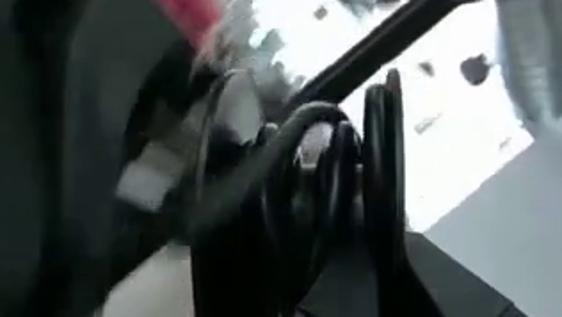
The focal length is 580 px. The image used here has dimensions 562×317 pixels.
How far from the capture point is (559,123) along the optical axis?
353.1 centimetres

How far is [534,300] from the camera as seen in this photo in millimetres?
2874

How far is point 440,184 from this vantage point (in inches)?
141.80

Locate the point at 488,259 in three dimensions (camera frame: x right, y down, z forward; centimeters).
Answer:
(118.0, 57.1, 318.5)

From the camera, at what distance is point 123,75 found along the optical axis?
4.69 inches

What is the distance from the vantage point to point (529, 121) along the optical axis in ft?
11.815

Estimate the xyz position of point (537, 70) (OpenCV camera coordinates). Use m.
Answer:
(1.634, -0.559, 3.527)

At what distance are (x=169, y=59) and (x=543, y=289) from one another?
124.25 inches

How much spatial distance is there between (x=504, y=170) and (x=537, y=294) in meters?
0.919

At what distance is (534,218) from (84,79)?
3434 millimetres

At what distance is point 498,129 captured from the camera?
3607 mm

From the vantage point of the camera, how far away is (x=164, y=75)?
0.453ft

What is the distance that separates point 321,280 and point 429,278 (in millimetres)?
15

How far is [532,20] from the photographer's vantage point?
3443 mm

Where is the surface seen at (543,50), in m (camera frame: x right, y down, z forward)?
(1.654, -0.677, 3.494)

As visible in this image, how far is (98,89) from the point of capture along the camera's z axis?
0.362 ft

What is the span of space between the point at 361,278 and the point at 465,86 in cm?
382.3
